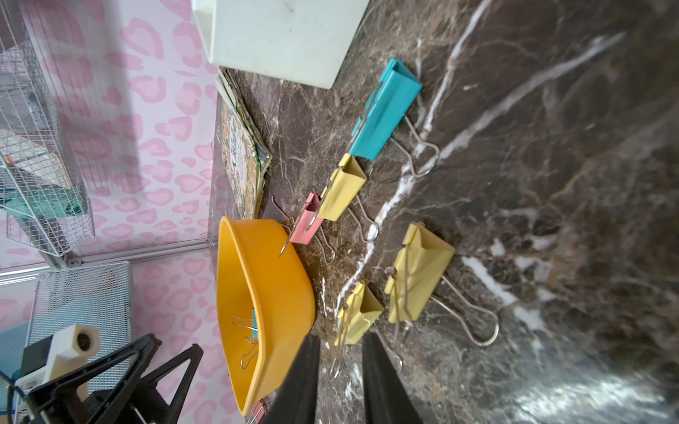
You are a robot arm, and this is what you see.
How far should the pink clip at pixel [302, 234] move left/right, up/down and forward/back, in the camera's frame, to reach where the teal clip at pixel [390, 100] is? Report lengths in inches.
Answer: right 2.5in; up 3.0in; back 4.1in
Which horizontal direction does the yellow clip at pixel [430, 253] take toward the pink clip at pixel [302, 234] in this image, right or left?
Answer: left
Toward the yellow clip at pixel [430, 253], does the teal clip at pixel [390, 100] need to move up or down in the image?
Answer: down
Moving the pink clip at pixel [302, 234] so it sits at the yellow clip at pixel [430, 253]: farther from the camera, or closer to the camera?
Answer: closer
